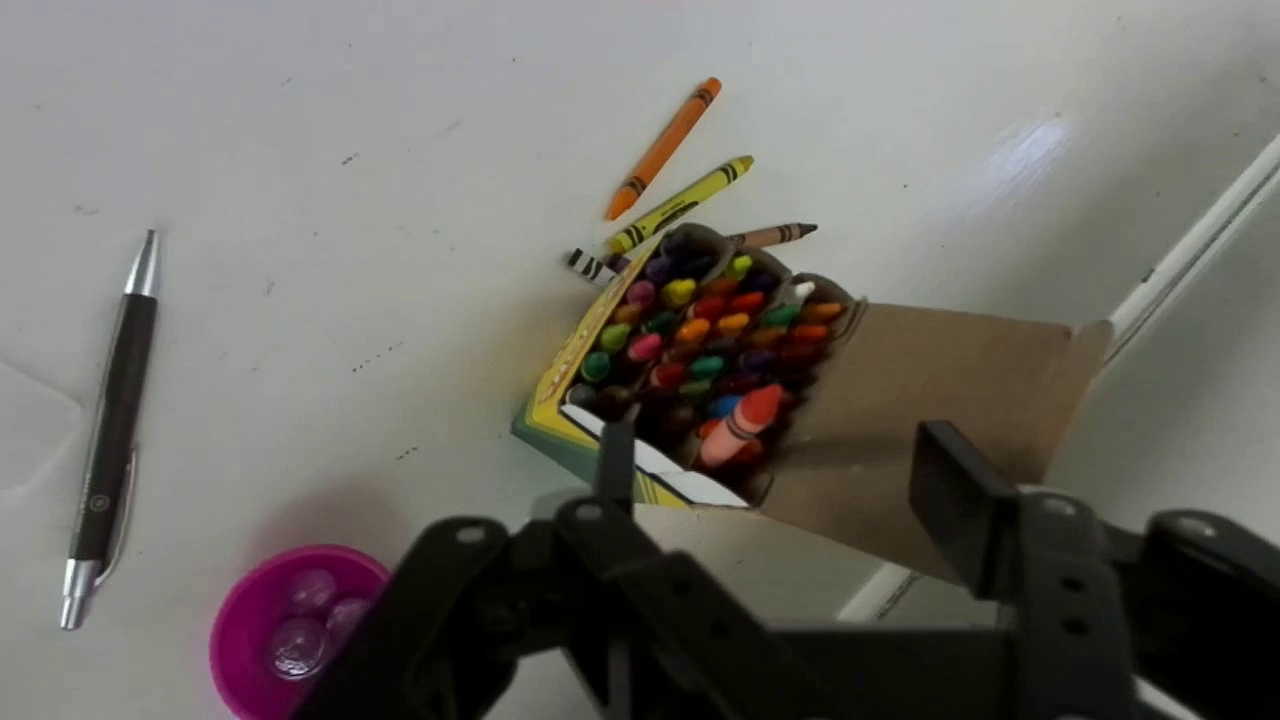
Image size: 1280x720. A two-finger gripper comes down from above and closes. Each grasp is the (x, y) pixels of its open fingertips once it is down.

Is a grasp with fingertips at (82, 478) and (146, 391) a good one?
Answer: No

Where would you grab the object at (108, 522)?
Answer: [[56, 431], [171, 437]]

